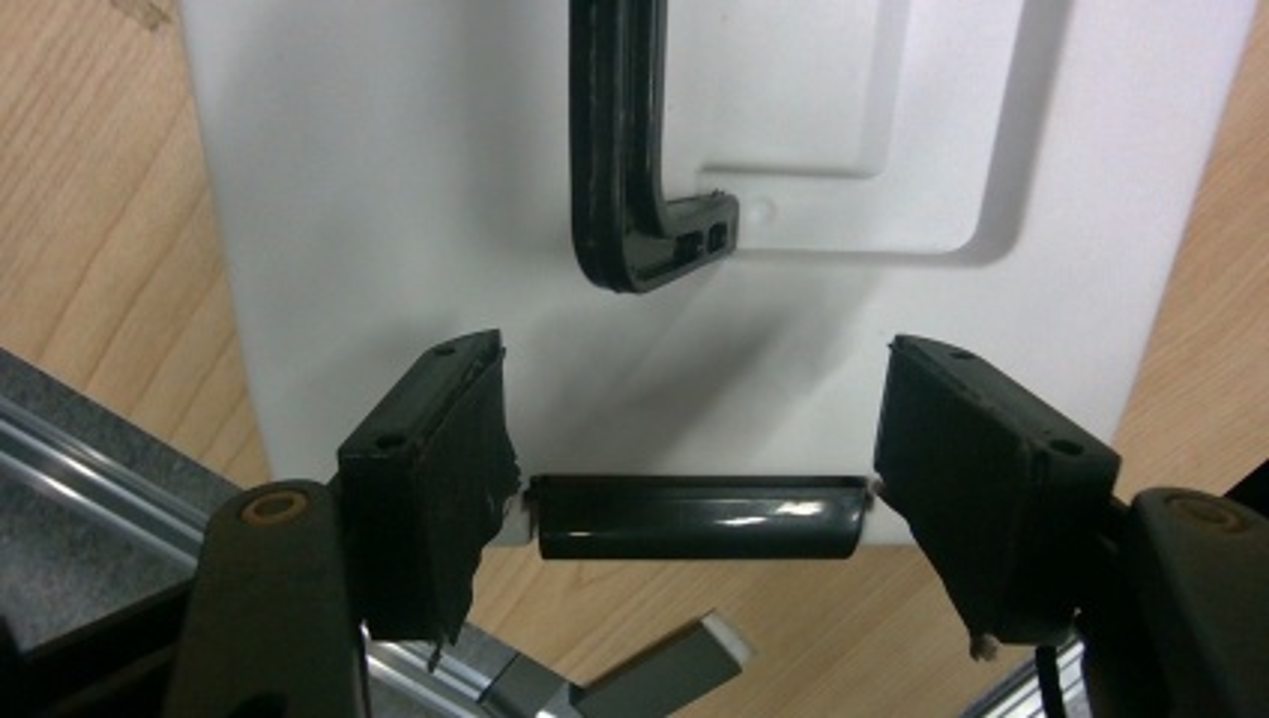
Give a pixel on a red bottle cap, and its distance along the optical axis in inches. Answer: not in view
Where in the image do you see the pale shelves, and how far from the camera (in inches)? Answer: can't see any pale shelves
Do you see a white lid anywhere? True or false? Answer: true
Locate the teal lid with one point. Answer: can't see any teal lid
